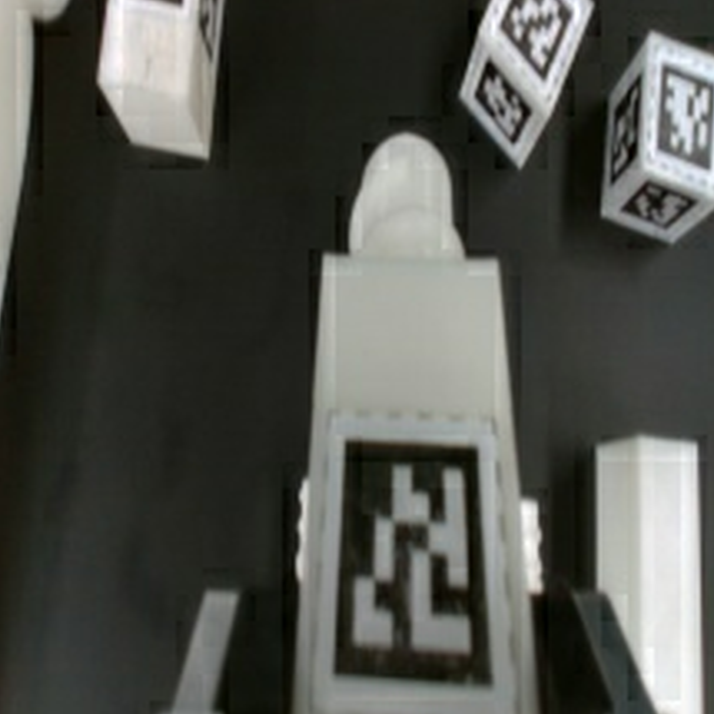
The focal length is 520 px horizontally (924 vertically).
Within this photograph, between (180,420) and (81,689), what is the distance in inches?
2.45

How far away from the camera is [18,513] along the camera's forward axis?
7.60 inches

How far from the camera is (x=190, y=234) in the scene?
0.202 m

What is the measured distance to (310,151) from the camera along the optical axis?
0.206 metres

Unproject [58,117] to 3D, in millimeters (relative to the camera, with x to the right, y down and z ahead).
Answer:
(-115, -52, 204)

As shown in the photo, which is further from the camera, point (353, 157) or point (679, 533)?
point (353, 157)

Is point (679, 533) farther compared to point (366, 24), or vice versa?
point (366, 24)

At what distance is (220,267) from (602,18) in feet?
0.543

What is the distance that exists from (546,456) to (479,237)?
0.177 feet

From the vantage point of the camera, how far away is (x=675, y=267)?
208 mm

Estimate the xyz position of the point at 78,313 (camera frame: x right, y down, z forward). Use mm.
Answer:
(-104, -9, 199)

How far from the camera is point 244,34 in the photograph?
0.687ft

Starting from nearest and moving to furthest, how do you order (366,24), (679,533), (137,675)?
(679,533), (137,675), (366,24)

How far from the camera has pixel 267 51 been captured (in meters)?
0.209

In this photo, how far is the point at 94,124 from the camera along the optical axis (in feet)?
0.671

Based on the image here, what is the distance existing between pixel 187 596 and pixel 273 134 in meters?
0.103

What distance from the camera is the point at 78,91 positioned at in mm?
206

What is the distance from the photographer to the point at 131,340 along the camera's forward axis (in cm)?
19.9

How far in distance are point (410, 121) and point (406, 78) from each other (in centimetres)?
1.0

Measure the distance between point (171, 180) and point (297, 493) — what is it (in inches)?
3.28

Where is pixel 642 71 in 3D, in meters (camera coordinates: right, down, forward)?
(0.104, -0.058, 0.189)

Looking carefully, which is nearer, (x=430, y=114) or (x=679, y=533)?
(x=679, y=533)

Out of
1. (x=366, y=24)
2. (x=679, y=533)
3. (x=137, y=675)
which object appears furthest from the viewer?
(x=366, y=24)
